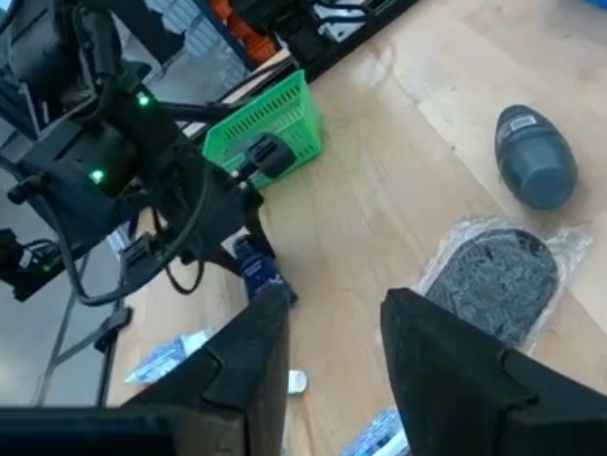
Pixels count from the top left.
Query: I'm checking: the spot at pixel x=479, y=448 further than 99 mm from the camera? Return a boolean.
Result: False
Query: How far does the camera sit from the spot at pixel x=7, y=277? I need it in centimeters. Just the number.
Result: 81.4
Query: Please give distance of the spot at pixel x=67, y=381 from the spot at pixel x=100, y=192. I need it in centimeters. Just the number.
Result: 229.9
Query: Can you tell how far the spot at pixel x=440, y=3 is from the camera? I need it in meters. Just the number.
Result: 0.623
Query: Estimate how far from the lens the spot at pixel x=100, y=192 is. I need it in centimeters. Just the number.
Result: 32.7
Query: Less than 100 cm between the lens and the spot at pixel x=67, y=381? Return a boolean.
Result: False
